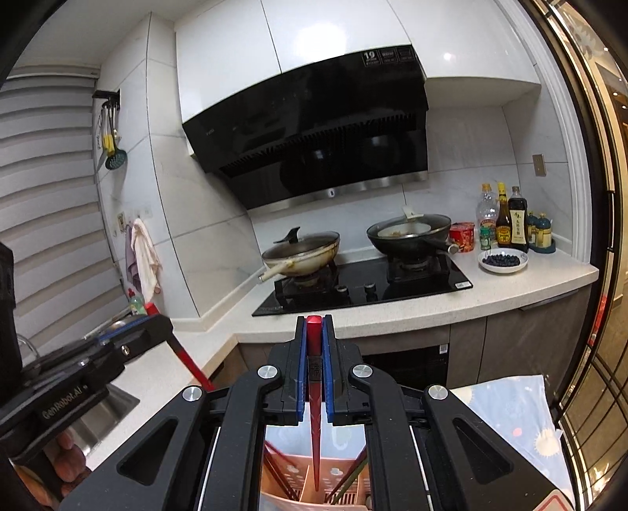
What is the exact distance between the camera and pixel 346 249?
1.193 m

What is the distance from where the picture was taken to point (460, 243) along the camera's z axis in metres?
0.901

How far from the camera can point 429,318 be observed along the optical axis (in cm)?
58.6

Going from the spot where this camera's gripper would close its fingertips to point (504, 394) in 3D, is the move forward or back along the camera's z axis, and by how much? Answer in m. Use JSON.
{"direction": "forward", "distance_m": 0.185}

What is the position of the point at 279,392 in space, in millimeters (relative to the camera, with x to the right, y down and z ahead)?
(-12, 42, 72)

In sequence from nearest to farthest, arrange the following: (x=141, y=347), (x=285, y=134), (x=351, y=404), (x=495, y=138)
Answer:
(x=351, y=404) → (x=141, y=347) → (x=285, y=134) → (x=495, y=138)

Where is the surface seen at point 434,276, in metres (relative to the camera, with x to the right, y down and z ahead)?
(0.408, 0.040, 0.767)

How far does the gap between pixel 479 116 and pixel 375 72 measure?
66.5 centimetres

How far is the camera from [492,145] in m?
0.846

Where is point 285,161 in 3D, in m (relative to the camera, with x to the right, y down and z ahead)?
(-0.129, -0.437, 0.964)

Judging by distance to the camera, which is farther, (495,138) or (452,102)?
(495,138)

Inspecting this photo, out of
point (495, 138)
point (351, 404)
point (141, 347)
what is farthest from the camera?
point (495, 138)

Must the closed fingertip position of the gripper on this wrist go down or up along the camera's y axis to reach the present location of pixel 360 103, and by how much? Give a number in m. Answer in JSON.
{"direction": "up", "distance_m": 0.555}

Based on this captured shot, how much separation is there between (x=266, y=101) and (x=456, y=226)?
0.904 m

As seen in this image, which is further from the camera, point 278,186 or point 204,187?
point 278,186

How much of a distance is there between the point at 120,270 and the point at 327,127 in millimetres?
1072

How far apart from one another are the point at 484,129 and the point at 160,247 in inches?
59.00

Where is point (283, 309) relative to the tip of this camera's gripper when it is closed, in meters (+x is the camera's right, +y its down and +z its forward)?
(-0.112, 0.119, 0.712)

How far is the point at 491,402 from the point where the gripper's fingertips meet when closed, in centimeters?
44.4

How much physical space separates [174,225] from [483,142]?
138.0 cm

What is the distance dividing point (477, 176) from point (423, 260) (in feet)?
1.827

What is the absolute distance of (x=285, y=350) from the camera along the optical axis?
0.309 feet

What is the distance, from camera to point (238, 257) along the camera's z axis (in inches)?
43.31

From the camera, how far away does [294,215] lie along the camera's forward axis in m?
1.196

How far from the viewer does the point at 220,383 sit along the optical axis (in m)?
0.645

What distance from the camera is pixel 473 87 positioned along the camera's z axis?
572 millimetres

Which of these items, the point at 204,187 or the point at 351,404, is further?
the point at 204,187
